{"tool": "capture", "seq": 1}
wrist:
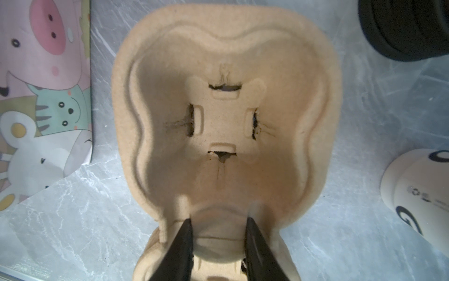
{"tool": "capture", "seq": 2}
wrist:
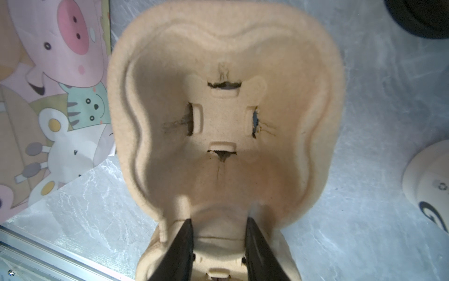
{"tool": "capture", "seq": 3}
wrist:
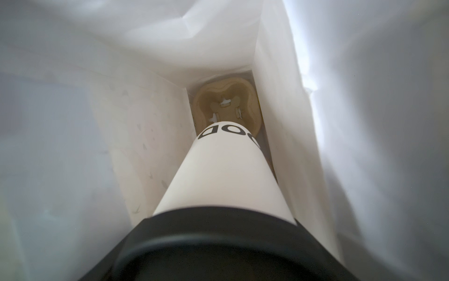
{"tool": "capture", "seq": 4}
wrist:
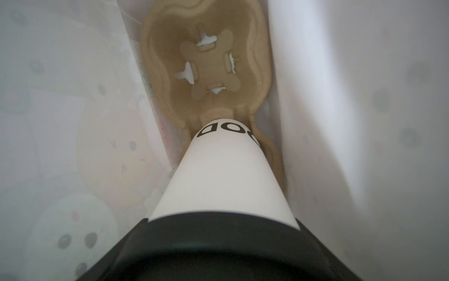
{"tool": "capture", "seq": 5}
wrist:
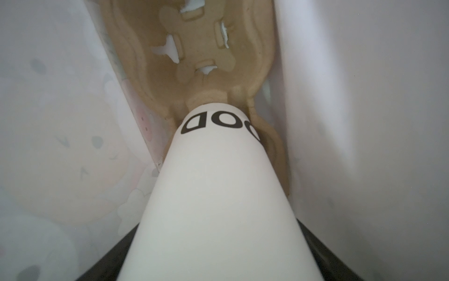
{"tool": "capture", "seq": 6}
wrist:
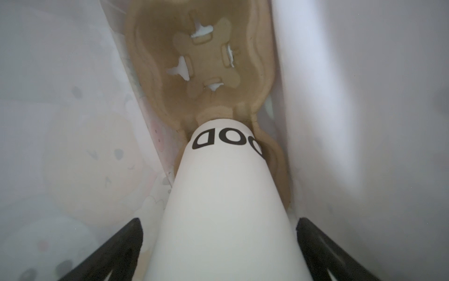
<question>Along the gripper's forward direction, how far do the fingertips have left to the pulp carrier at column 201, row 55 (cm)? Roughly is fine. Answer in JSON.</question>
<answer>{"value_cm": 9}</answer>
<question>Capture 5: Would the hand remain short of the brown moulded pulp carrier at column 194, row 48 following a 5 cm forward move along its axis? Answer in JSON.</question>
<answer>{"value": true}</answer>
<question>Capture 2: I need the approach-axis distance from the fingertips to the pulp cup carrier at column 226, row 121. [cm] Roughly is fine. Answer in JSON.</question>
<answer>{"value_cm": 4}</answer>
